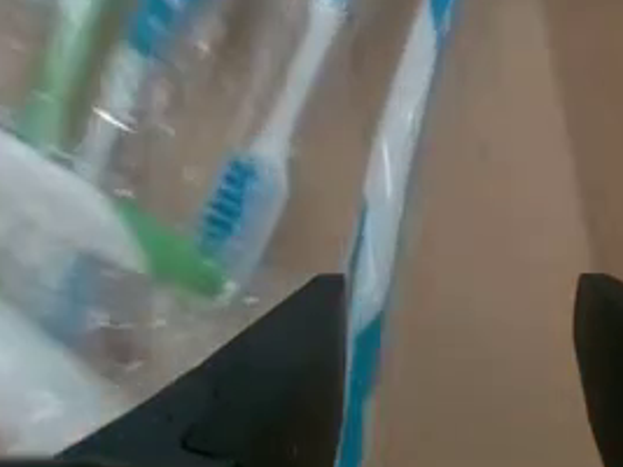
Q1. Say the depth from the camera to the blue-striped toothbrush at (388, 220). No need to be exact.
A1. 0.15m

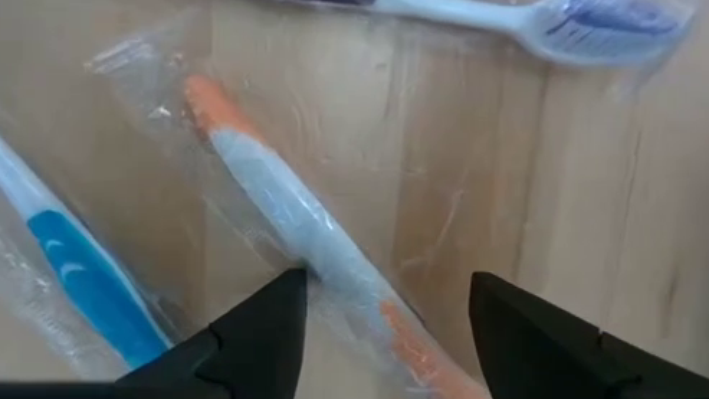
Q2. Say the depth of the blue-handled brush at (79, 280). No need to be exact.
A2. 0.09m

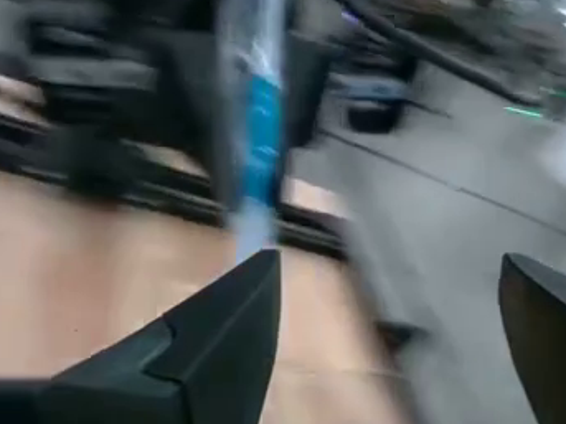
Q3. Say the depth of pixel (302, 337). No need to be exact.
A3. 0.64m

